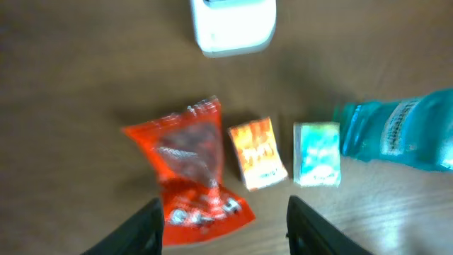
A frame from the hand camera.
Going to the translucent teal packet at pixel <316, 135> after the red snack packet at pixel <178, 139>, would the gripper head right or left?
right
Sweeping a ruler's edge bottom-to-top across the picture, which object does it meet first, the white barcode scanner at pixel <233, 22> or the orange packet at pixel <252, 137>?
the orange packet
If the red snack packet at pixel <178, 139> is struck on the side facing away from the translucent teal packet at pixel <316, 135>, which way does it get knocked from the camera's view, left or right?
right
